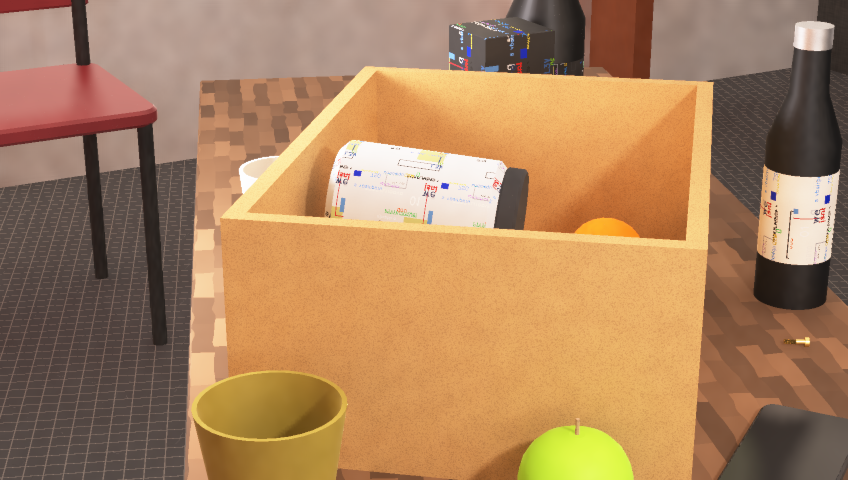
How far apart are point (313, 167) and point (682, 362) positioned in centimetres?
33.1

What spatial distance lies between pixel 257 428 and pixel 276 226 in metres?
0.125

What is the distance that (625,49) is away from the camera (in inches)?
156.75

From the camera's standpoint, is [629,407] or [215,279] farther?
[215,279]

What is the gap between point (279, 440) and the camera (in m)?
0.817

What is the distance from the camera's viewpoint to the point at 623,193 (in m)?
1.264

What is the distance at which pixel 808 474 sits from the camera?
0.936 m

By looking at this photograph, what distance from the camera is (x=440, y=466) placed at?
0.946 m

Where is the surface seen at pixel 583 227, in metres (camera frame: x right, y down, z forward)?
(0.131, -0.010, 1.200)

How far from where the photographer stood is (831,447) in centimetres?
97.0

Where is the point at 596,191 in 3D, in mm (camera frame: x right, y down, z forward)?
(150, -42, 1268)

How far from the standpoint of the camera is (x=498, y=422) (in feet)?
3.042

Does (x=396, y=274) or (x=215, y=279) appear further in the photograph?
(x=215, y=279)

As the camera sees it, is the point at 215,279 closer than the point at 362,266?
No

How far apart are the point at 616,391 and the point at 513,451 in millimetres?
80

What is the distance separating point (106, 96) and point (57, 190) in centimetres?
99.5

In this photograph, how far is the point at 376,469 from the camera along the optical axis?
3.138ft

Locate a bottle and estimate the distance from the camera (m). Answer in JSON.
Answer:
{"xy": [800, 181], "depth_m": 1.167}
